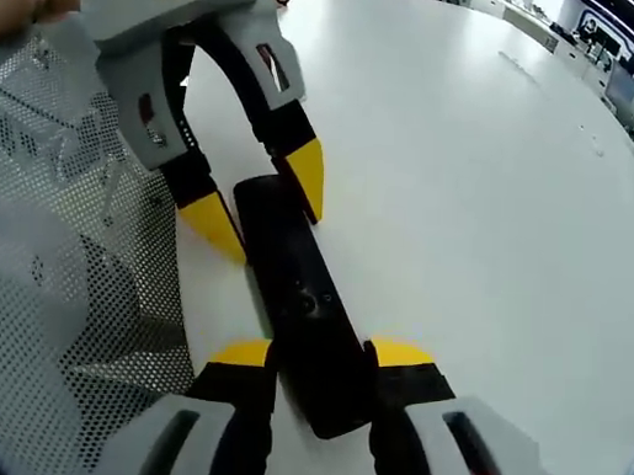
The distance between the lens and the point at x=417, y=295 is 5.4 in.
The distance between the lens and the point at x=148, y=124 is 3.4 in.
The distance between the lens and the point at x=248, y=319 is 5.2 in.
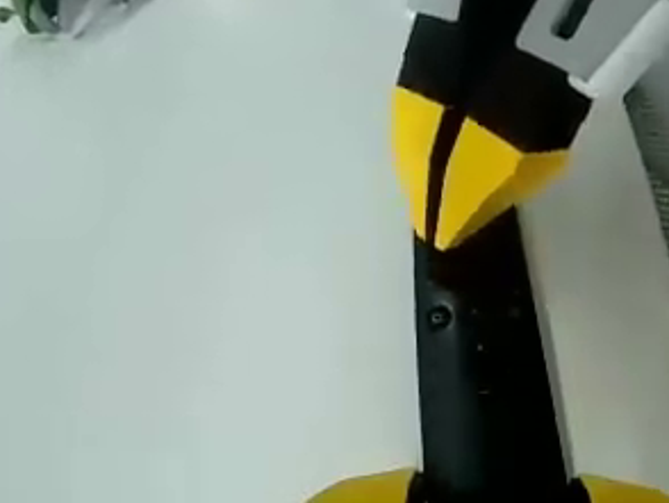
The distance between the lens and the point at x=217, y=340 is 6.7 in.
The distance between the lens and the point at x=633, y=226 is 6.2 in.
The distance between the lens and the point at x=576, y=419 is 4.8 in.
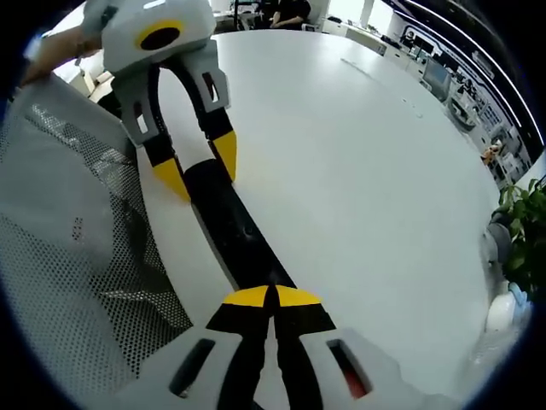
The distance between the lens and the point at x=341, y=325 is 4.8 in.
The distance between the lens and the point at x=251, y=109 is 8.8 in.
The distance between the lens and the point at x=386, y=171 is 7.8 in.
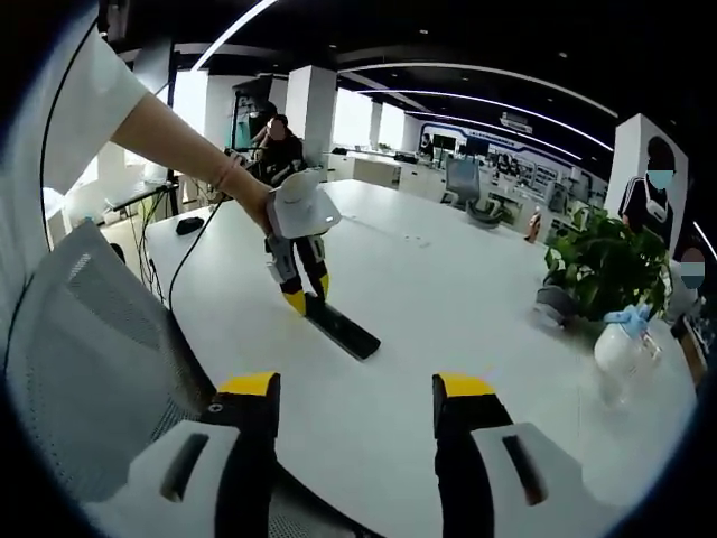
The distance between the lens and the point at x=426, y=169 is 100.9 in.
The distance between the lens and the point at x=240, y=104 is 61.1 in.
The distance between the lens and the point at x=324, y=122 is 152.0 in.
